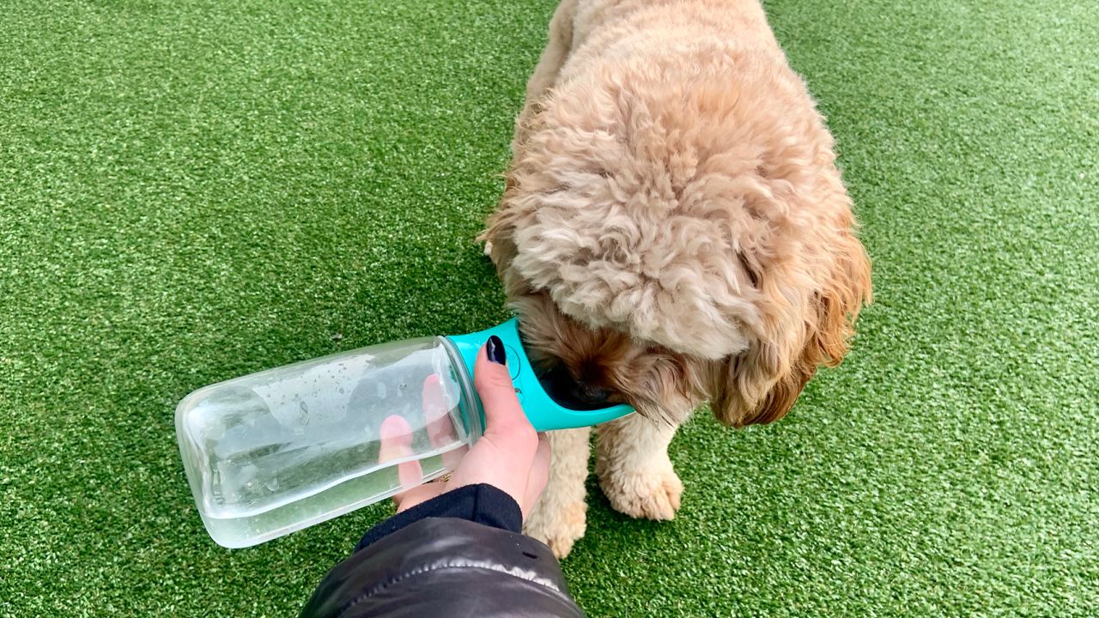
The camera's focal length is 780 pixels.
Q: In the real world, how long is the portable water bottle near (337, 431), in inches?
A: 10.8 inches
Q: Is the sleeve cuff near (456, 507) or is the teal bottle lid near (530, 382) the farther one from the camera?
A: the teal bottle lid
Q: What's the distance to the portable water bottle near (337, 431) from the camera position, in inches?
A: 18.7 inches
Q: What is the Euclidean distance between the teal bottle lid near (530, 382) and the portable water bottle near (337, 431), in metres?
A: 0.131 metres
